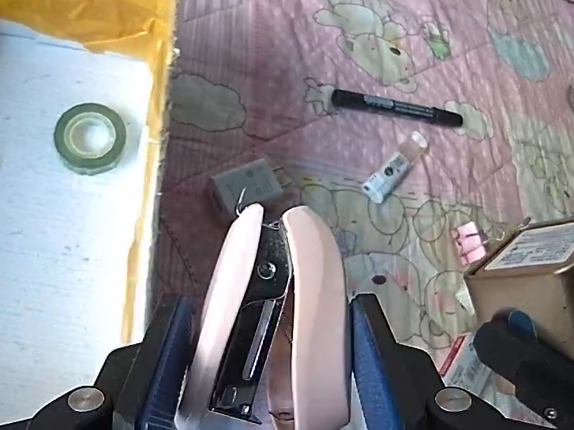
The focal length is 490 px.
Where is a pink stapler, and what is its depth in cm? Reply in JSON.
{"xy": [274, 304], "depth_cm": 10.9}
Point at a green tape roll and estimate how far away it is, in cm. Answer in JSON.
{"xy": [90, 137], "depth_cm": 29.9}
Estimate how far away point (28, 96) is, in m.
0.301
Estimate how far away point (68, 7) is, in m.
0.288
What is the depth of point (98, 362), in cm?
25.3
